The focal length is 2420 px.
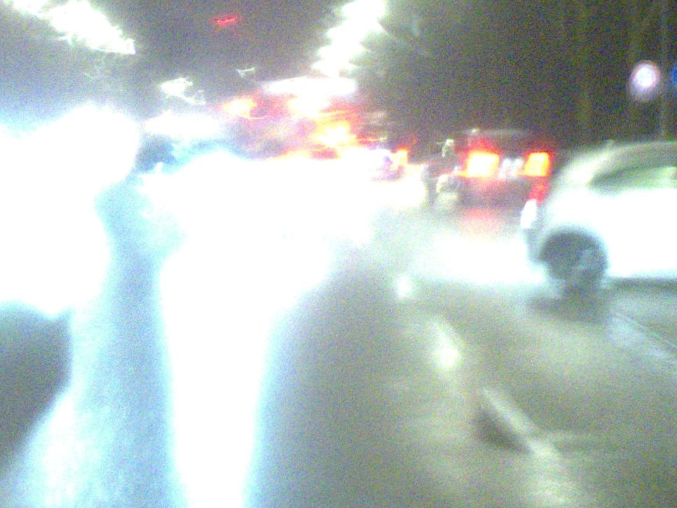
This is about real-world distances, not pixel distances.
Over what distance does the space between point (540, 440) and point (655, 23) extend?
145ft

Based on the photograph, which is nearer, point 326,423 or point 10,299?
point 326,423

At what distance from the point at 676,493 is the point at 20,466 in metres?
3.15

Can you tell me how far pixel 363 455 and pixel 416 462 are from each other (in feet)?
1.03

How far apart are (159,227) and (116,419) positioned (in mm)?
20886

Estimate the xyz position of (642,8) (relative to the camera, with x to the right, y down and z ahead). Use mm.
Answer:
(7020, -5636, 56051)

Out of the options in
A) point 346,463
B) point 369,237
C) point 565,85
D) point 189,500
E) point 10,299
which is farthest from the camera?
point 565,85

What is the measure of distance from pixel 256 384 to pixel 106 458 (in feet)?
11.0

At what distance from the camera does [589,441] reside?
1287 cm

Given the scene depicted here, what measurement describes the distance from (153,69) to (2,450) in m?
36.9

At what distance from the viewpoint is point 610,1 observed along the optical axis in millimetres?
56146

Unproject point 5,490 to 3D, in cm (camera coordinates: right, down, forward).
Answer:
(-150, 106, 1087)

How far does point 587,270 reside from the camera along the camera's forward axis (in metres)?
24.2

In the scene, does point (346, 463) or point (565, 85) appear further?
point (565, 85)

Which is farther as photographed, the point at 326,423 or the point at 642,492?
the point at 326,423

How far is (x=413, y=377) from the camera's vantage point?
644 inches

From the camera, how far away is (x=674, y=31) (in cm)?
5605

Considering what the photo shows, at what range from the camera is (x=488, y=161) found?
169ft

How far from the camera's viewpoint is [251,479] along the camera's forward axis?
449 inches

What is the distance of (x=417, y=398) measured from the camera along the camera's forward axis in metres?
14.9

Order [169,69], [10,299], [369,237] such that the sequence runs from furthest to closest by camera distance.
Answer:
1. [169,69]
2. [369,237]
3. [10,299]

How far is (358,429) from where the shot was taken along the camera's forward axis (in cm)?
1304

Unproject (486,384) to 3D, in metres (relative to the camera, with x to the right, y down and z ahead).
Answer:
(0.98, 0.86, 16.11)
